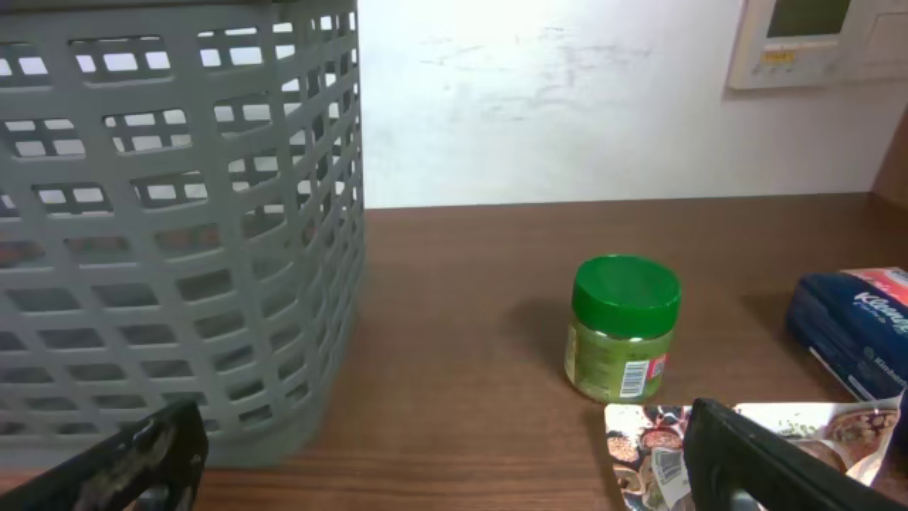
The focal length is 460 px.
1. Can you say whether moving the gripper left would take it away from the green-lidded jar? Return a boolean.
True
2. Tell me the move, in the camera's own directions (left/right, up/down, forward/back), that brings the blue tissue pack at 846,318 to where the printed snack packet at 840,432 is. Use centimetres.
Left: 7.8 centimeters, down: 4.3 centimeters and back: 8.6 centimeters.
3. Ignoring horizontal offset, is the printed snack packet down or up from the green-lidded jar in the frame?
Down.
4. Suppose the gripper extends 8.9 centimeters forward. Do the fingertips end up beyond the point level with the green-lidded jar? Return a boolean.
False
